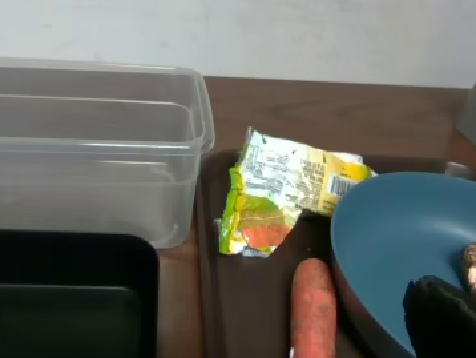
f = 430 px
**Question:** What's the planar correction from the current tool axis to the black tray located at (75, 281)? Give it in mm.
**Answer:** Left: 86 mm, then down: 135 mm

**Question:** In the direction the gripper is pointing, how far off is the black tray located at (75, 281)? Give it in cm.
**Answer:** 14.8 cm

